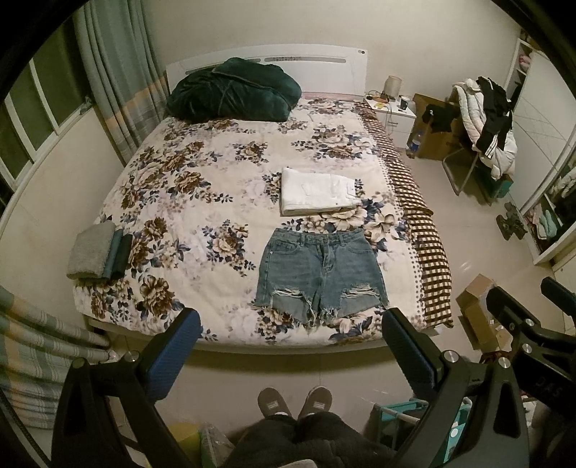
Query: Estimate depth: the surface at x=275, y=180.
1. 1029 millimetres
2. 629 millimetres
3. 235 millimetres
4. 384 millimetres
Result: 1.
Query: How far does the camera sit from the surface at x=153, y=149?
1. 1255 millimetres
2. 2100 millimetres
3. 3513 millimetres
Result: 1.
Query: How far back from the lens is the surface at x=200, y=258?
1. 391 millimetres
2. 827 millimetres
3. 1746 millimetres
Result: 2.
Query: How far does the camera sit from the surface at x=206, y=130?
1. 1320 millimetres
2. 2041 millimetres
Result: 1.
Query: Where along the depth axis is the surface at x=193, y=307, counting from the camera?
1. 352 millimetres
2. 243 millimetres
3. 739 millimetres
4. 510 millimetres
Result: 3.
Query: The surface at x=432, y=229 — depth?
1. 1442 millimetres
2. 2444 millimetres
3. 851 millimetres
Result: 3.
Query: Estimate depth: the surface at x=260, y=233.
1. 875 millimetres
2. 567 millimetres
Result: 1.
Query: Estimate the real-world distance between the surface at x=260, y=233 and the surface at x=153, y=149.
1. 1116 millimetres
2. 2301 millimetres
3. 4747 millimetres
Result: 1.
